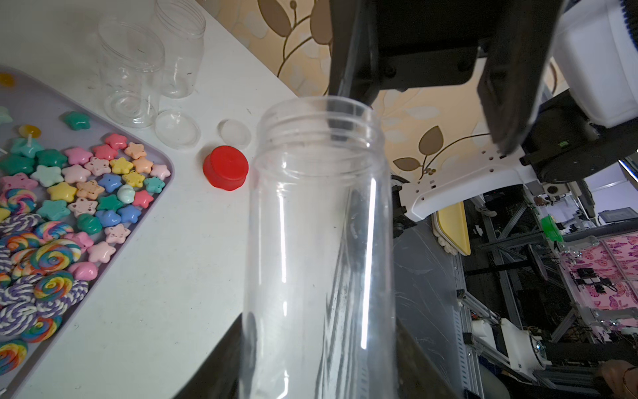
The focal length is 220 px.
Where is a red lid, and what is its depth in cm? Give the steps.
Pixel: (224, 162)
Endpoints: (219, 188), (231, 147)
Apparent span = sqrt((231 - 219)^2 + (188 - 147)^2) = 43 px
Physical span: about 7.0 cm
Distance = focal length * physical span / apparent span = 220 * 7.0 / 43 = 35.8 cm
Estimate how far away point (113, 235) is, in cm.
26.2
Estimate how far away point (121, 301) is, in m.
0.257
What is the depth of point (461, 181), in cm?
38.2
